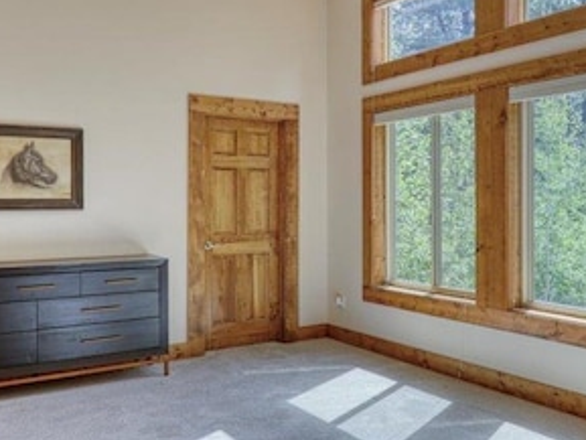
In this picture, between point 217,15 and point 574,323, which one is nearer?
point 574,323

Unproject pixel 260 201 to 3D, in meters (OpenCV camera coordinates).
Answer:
(-0.30, -0.19, 6.06)

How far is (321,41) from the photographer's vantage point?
6.24m

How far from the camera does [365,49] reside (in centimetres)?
567

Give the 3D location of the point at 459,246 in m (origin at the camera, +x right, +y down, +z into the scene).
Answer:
(1.37, 0.21, 4.93)

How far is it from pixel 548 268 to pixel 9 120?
4.13m

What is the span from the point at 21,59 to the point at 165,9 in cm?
129

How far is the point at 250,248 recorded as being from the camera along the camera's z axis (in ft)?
19.7

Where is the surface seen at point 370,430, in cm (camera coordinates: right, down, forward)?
(47, 126, 368)

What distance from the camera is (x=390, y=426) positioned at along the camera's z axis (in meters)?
3.73

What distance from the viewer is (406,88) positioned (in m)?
5.21

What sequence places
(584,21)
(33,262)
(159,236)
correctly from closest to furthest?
(584,21) → (33,262) → (159,236)

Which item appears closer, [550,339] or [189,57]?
[550,339]

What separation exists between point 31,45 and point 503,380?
4.36 m

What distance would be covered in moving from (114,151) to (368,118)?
227 centimetres

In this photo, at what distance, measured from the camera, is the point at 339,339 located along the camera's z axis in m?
6.05

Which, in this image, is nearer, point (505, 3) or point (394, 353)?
point (505, 3)

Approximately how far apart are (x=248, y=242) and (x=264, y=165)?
0.78 meters

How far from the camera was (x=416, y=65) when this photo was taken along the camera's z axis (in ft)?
16.7

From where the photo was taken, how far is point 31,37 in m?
4.85

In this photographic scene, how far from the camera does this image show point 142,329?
4.85 meters

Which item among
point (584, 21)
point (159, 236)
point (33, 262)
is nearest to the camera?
point (584, 21)

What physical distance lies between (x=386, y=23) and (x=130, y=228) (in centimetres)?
298
